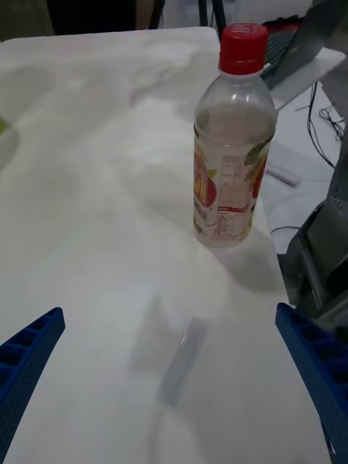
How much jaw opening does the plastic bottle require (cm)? ~6.1 centimetres.
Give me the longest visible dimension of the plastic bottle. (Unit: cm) ~20.5 centimetres.
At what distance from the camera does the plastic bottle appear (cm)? ~21.2 centimetres.
